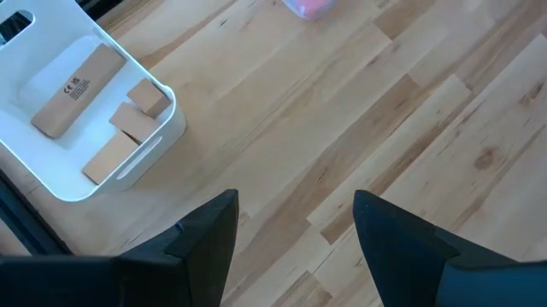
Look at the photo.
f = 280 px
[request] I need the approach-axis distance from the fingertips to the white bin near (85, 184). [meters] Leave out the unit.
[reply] 0.167
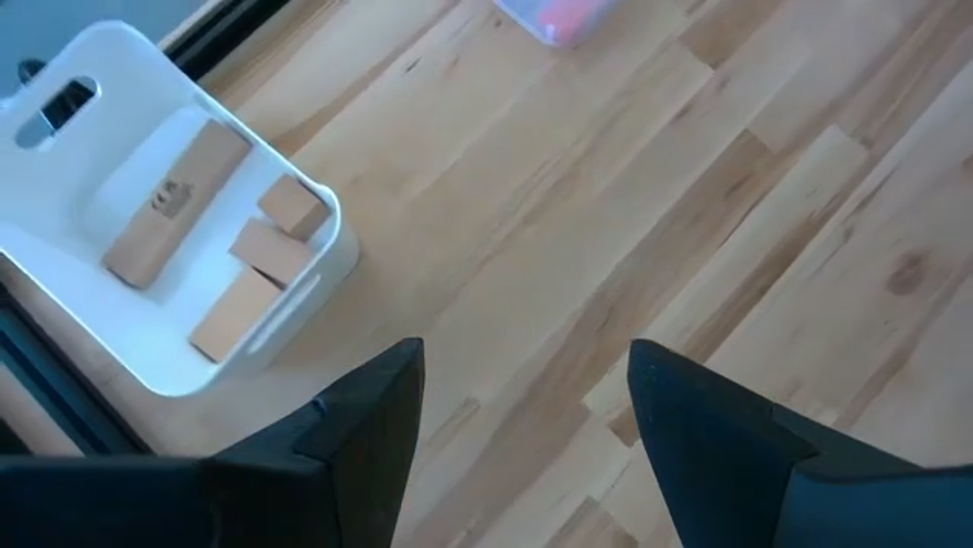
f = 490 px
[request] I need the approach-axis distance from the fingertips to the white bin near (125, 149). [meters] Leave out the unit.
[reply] 0.258
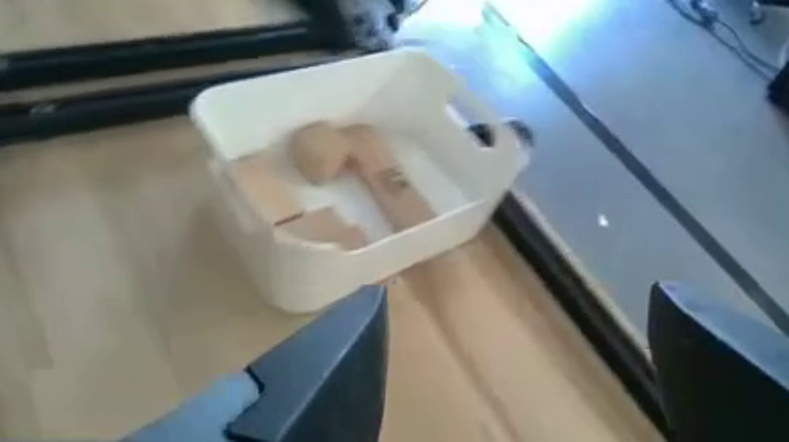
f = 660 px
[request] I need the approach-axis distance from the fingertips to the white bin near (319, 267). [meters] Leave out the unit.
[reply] 0.257
